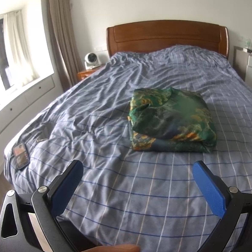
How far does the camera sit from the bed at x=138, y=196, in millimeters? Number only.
255
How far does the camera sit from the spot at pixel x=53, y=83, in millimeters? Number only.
1959
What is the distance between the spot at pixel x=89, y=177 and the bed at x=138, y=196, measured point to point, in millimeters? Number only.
140
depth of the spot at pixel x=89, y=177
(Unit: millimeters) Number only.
319
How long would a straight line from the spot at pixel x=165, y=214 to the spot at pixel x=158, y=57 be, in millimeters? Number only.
1591
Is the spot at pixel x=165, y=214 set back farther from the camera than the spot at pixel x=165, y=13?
No.
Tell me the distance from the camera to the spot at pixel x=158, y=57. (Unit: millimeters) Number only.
1395
